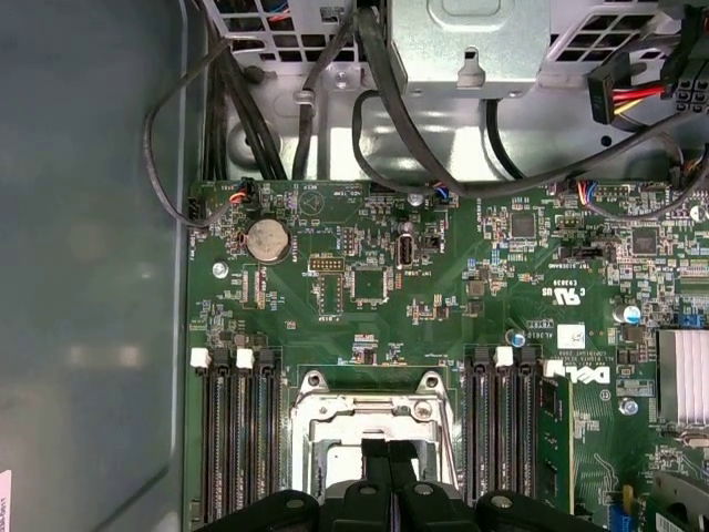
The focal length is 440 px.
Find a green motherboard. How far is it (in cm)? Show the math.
Pixel: (535, 302)
Edges: (188, 354), (662, 356)
Span in the image = sqrt((662 - 188)^2 + (356 - 354)^2) = 474 px
Real span: about 22.0 cm
Distance = focal length * real span / span in the image = 440 * 22.0 / 474 = 20.4 cm
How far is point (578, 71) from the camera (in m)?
0.227
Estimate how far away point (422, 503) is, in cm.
9.7
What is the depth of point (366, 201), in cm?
21.4
